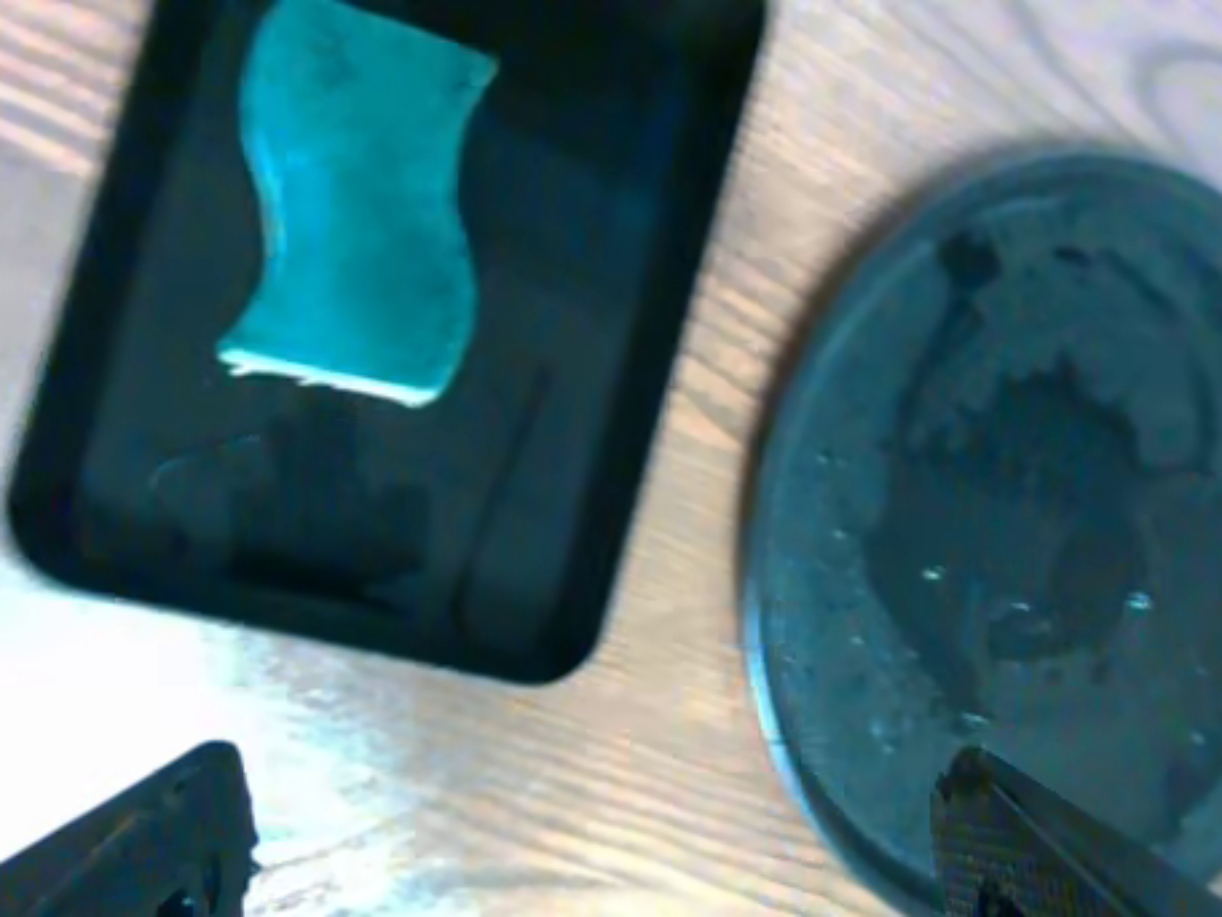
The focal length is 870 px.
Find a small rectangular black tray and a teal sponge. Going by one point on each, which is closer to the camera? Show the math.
Small rectangular black tray: pixel (612, 349), depth ≈ 33.4 cm
Teal sponge: pixel (352, 205), depth ≈ 27.6 cm
Comparison: 27.6 < 33.4
Answer: teal sponge
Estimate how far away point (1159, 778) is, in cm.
43.4
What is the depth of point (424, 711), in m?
0.323
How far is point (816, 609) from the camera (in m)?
0.367
